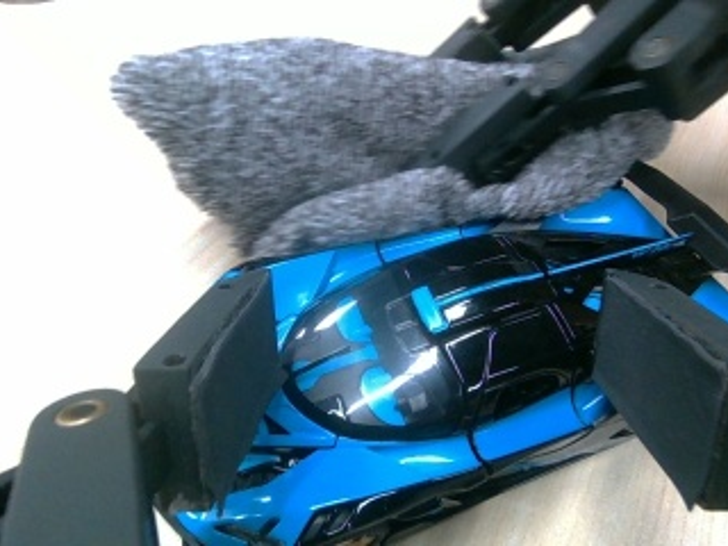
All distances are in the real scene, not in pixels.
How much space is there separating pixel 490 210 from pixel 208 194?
0.236 ft

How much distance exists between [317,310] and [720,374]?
76mm

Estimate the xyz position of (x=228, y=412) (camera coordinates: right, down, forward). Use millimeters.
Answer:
(-19, 20, 70)

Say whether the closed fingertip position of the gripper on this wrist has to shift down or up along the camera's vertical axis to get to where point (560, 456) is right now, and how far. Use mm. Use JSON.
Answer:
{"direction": "down", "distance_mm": 32}

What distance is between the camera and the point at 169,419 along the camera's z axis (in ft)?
0.21

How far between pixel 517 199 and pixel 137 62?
96 mm

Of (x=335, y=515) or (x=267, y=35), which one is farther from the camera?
(x=267, y=35)

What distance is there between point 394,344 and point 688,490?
2.17 inches

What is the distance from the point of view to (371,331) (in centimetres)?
10.6

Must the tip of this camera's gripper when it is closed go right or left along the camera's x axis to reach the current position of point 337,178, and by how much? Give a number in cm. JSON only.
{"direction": "left", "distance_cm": 2.2}

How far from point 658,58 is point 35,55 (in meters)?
0.25

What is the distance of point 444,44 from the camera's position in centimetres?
14.4

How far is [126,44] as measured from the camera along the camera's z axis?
0.24 metres

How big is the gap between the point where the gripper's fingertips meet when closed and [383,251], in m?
0.02

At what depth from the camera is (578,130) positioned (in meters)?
0.12

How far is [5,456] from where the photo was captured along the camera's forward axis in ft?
0.38

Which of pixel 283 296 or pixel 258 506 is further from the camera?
pixel 283 296

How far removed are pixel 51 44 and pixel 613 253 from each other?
0.26 m

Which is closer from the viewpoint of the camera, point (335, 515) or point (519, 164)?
point (335, 515)

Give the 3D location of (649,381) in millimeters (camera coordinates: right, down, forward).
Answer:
(44, 17, 74)

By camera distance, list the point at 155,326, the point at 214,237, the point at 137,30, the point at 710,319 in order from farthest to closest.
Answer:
the point at 137,30, the point at 214,237, the point at 155,326, the point at 710,319

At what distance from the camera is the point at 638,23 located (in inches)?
4.09

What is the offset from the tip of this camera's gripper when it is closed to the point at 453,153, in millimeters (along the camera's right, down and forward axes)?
(8, -39, 15)

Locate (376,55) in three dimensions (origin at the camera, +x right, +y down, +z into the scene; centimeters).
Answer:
(0.3, -5.7, 12.9)

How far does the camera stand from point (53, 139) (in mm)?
188

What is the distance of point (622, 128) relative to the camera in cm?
12.1

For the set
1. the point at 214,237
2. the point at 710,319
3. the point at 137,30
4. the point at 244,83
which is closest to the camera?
the point at 710,319
